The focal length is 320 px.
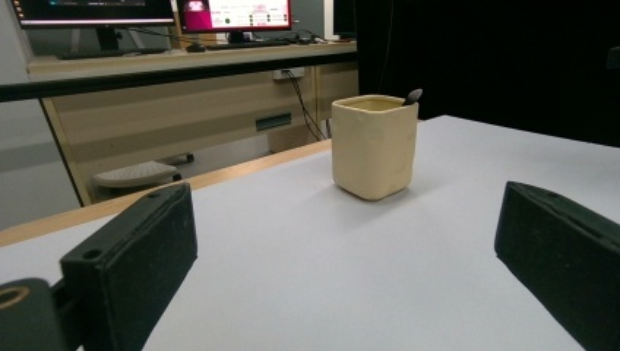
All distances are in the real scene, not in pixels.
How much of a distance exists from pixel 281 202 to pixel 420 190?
176 millimetres

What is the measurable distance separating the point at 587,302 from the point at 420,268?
21.6 centimetres

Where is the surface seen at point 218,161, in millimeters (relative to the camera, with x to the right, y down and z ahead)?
(-635, -96, 2188)

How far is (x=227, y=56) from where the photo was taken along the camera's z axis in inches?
55.01

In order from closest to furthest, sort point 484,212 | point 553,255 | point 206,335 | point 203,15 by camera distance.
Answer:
point 553,255 → point 206,335 → point 484,212 → point 203,15

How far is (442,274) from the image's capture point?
264mm

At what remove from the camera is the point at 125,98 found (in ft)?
4.09

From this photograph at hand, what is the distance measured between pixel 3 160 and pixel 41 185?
132mm

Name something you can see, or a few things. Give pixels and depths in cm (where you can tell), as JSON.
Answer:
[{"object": "desk", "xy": [182, 88]}, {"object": "cup", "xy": [373, 144], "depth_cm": 34.3}]

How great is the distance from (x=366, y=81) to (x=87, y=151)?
125.0 cm

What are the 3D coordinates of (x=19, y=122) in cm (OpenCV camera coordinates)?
(-98.6, -18.1, 106.7)

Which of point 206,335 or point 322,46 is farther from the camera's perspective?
point 322,46

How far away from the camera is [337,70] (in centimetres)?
176.6

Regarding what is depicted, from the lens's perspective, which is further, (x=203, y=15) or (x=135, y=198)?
(x=203, y=15)

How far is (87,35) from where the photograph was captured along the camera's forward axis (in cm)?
168.8

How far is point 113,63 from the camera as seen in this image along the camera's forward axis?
1.15 meters

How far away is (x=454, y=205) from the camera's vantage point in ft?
1.20

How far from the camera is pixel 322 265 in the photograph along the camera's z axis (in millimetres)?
281
